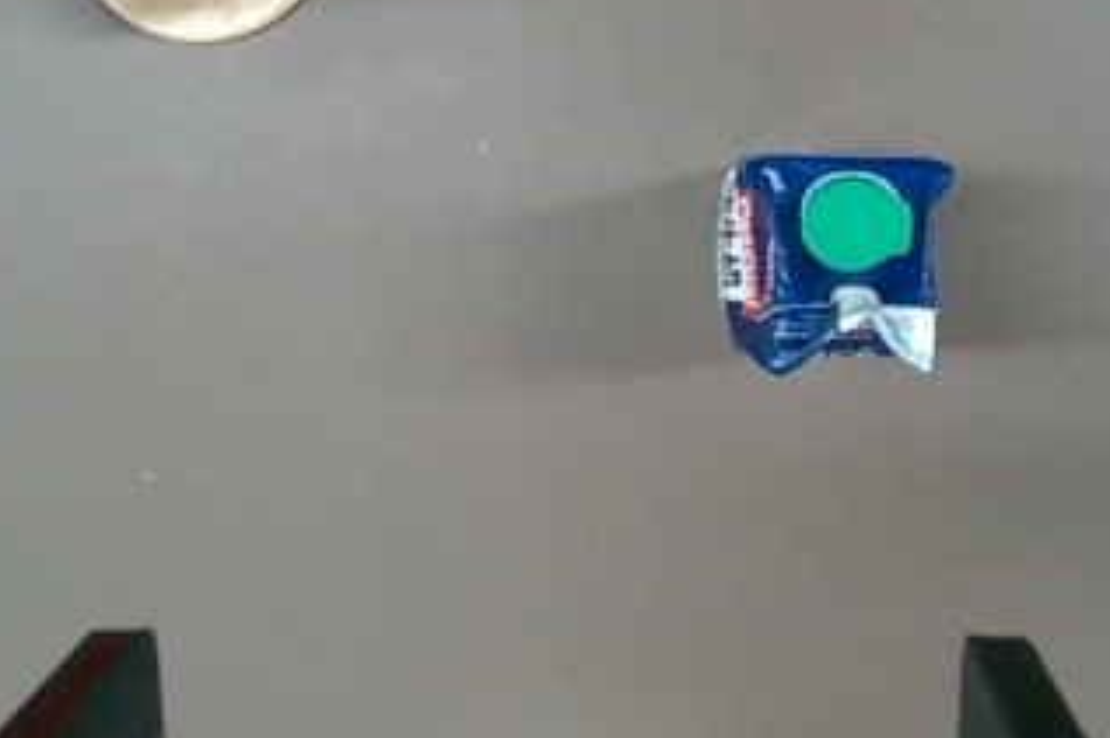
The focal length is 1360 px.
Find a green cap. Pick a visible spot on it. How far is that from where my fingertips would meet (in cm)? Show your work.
Where the fingertips would meet: at (559, 716), depth ≈ 16.4 cm
Green cap: at (856, 222), depth ≈ 43.9 cm
Forward = object depth - fingertip depth = 43.9 - 16.4 = 27.5 cm
Right of the fingertips ≈ 7.9 cm
Down from the fingertips ≈ -5.6 cm
Straight-line distance = √(forward² + right² + down²) = √(27.5² + 7.9² + (-5.6)²) = 29.2 cm
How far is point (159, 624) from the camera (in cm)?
65.3
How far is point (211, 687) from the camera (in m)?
0.653
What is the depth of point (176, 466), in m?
0.650
